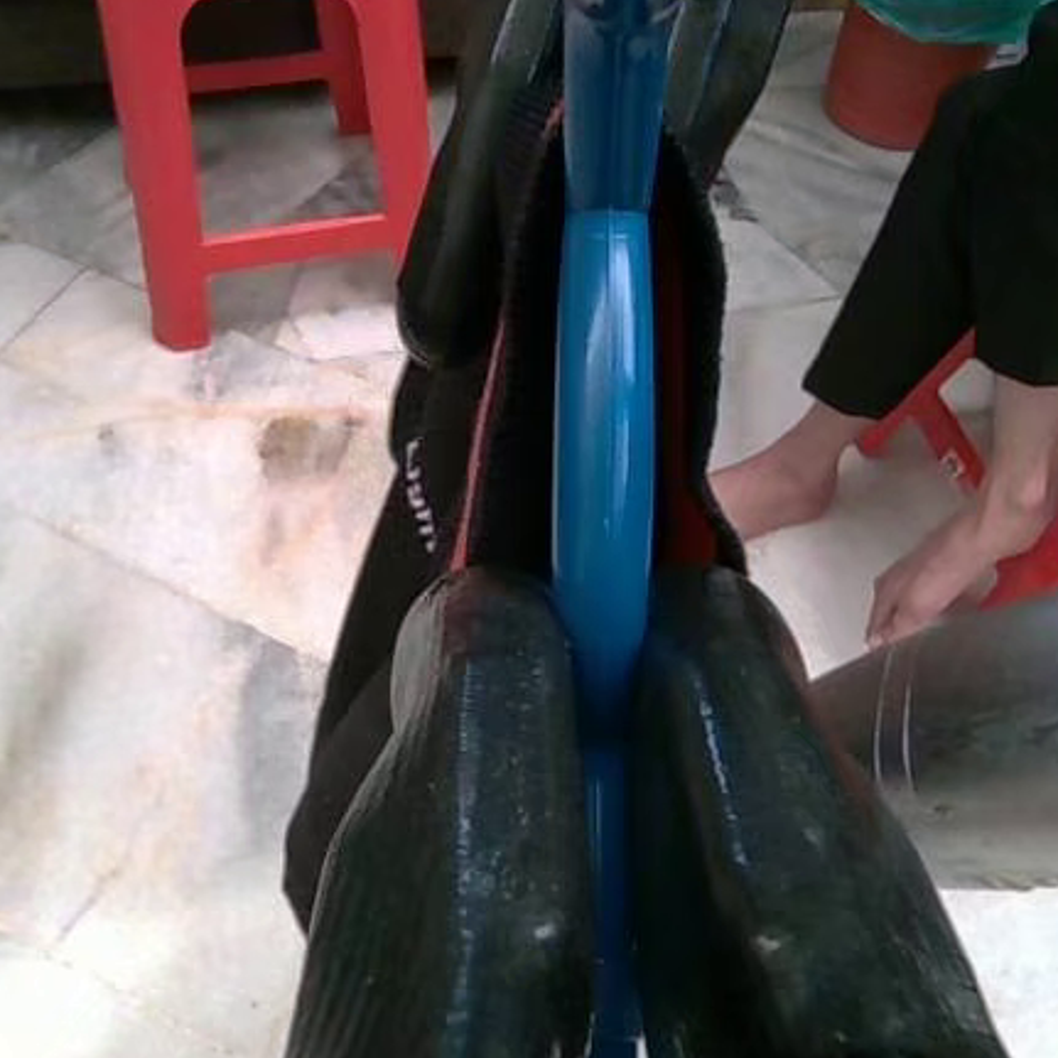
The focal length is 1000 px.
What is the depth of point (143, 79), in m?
0.886
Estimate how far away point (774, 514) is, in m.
1.035
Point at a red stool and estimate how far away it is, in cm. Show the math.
Position in the image: (366, 6)
Endpoints: (125, 160), (428, 130)
Apparent span = sqrt((428 - 125)^2 + (160 - 130)^2) = 304 px
Real span ≈ 30.3 cm
Depth = focal length * real span / apparent span = 1000 * 30.3 / 304 = 99.7 cm
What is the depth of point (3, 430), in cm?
102.3
